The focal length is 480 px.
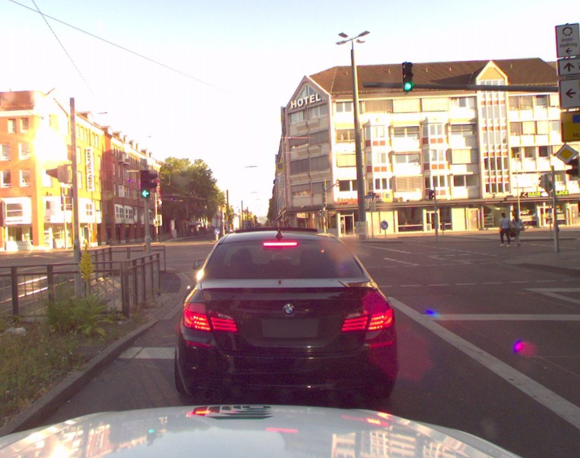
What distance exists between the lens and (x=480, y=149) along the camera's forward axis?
59.6 meters

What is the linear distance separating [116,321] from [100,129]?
66.7 m

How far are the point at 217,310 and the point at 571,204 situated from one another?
217 feet

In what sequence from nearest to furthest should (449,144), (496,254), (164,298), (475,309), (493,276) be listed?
(475,309)
(164,298)
(493,276)
(496,254)
(449,144)

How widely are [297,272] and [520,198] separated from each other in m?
60.4

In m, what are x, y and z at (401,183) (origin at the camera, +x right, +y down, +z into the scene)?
(12.59, -5.25, 58.52)

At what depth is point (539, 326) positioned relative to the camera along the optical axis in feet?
24.0

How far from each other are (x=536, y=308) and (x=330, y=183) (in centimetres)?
4900

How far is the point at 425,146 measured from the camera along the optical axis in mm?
58914

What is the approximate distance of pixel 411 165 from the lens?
2317 inches

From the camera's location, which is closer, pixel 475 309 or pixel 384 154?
pixel 475 309

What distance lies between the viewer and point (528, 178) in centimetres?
6019

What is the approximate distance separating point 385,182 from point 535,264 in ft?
140

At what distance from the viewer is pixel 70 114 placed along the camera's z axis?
1037cm

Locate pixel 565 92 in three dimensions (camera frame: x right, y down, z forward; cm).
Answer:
(755, -376, 1460)

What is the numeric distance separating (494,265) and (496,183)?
4795cm

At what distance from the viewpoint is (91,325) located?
6.87m

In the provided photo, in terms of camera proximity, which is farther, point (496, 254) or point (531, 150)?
point (531, 150)

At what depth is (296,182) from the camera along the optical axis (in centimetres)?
6075

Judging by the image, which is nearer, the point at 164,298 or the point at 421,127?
the point at 164,298

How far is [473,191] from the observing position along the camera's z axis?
5981cm

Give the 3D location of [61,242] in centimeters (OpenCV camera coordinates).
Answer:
(-3106, 187, 6112)

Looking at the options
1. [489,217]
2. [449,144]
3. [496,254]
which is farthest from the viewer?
[489,217]
